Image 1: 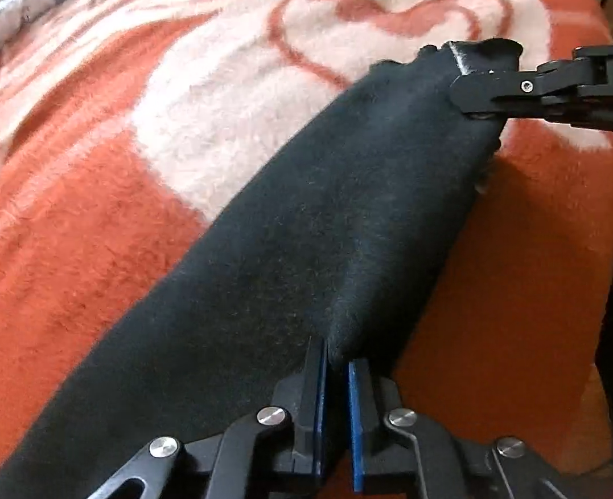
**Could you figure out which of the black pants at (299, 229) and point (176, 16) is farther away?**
point (176, 16)

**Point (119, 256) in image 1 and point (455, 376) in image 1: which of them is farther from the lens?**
point (119, 256) in image 1

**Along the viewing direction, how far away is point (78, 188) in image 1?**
0.24 m

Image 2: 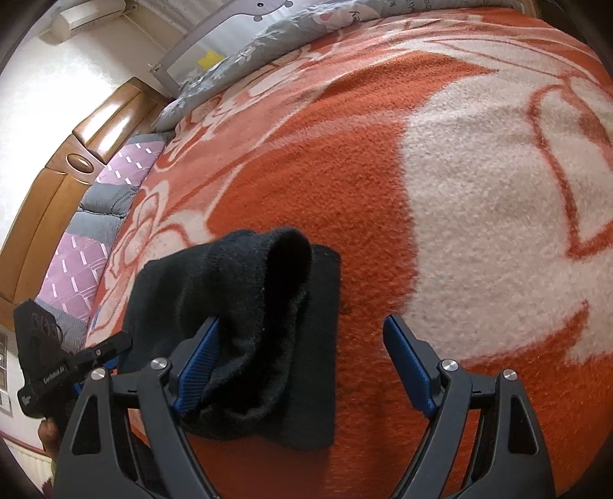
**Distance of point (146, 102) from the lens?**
1.15 m

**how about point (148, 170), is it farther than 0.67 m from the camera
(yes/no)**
yes

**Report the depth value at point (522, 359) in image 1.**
0.14 m

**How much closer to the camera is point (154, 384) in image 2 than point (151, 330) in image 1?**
0.09 m

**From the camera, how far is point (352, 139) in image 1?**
0.17 m

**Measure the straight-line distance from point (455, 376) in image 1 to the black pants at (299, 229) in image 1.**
0.10 m

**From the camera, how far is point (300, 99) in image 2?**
0.36 m

